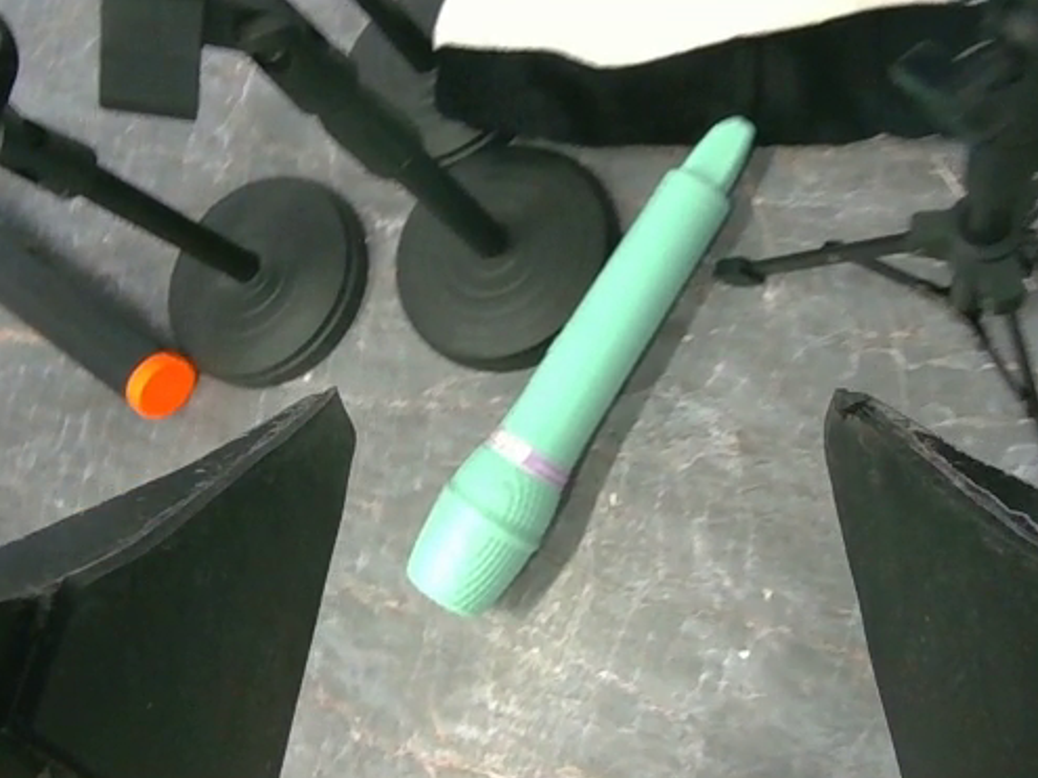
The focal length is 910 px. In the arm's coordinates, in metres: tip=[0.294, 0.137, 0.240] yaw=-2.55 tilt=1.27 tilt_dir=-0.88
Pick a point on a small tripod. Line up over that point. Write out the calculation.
Small tripod: pixel (1009, 101)
Going straight down, the gripper lands at: (767, 550)
Offset right in the image: about 0.078 m
Offset up in the image: about 0.070 m
Image right, in the arm's axes = (cos(yaw), sin(yaw)) = (cos(-2.55), sin(-2.55)) = (-0.830, -0.558)
Image up, in the arm's axes = (-sin(yaw), cos(yaw)) = (0.558, -0.830)
Move = offset right * image right + offset up * image up = 0.078 * (-0.830, -0.558) + 0.070 * (0.558, -0.830) = (-0.026, -0.102) m
New position = tip + move = (0.294, 0.137) + (-0.026, -0.102) = (0.268, 0.035) m
Distance to move = sqrt((-0.026)^2 + (-0.102)^2) = 0.105 m
Lined up before the move (within 0.02 m)? 0.105 >= 0.02, so no
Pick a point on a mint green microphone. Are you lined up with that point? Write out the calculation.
Mint green microphone: pixel (491, 514)
Going straight down, the gripper lands at: (767, 550)
Offset right in the image: about -0.099 m
Offset up in the image: about 0.012 m
Image right, in the arm's axes = (cos(yaw), sin(yaw)) = (cos(-2.55), sin(-2.55)) = (-0.830, -0.558)
Image up, in the arm's axes = (-sin(yaw), cos(yaw)) = (0.558, -0.830)
Move = offset right * image right + offset up * image up = -0.099 * (-0.830, -0.558) + 0.012 * (0.558, -0.830) = (0.089, 0.045) m
New position = tip + move = (0.294, 0.137) + (0.089, 0.045) = (0.383, 0.182) m
Distance to move = sqrt(0.089^2 + 0.045^2) = 0.100 m
Lined up (within 0.02 m)? 0.100 >= 0.02, so no
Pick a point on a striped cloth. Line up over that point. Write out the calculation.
Striped cloth: pixel (634, 24)
Going straight down, the gripper lands at: (767, 550)
Offset right in the image: about -0.041 m
Offset up in the image: about 0.231 m
Image right, in the arm's axes = (cos(yaw), sin(yaw)) = (cos(-2.55), sin(-2.55)) = (-0.830, -0.558)
Image up, in the arm's axes = (-sin(yaw), cos(yaw)) = (0.558, -0.830)
Move = offset right * image right + offset up * image up = -0.041 * (-0.830, -0.558) + 0.231 * (0.558, -0.830) = (0.163, -0.169) m
New position = tip + move = (0.294, 0.137) + (0.163, -0.169) = (0.457, -0.032) m
Distance to move = sqrt(0.163^2 + (-0.169)^2) = 0.235 m
Lined up before the move (within 0.02 m)? 0.235 >= 0.02, so no
